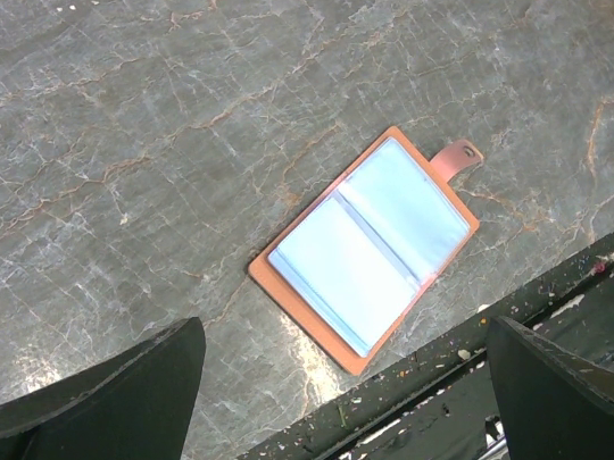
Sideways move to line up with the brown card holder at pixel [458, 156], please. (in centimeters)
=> Right by 8.3 cm.
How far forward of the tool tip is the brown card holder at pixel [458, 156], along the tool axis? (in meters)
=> 0.218 m.
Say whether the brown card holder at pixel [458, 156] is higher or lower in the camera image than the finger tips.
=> Higher.
